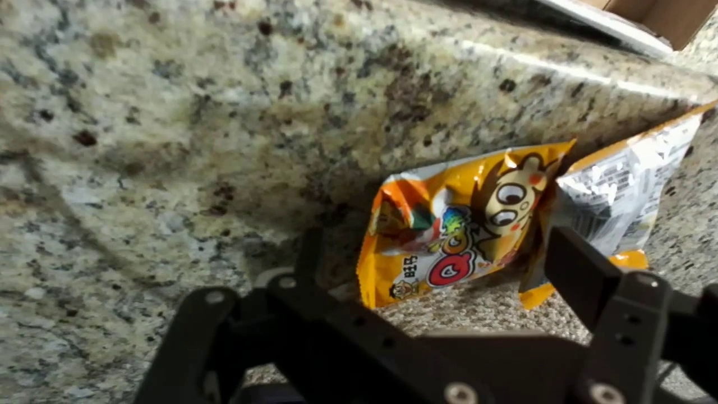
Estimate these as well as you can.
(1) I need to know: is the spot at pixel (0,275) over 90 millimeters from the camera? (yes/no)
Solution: Yes
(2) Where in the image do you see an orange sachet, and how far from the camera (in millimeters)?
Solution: (465,218), 175 millimeters
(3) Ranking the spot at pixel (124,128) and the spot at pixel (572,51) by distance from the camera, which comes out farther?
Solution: spot at pixel (572,51)
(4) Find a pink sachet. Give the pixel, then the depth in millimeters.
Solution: Not found
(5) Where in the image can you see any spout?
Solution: Not found
